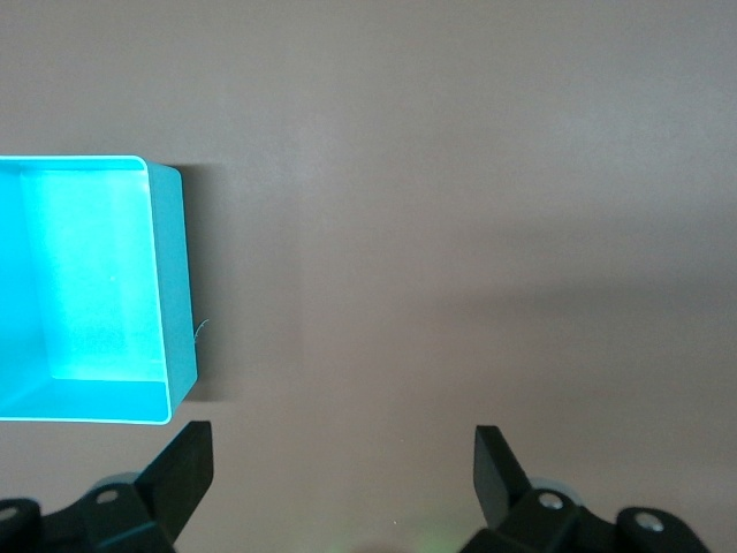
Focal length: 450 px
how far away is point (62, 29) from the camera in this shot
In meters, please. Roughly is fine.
Around 0.55 m.
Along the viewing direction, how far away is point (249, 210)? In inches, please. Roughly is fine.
Around 23 in.
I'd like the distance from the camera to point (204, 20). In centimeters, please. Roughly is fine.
Around 54 cm.
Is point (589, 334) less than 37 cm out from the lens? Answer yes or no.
No.
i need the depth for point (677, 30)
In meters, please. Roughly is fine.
Around 0.52 m.
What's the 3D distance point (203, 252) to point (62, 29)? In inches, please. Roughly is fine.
Around 13 in.
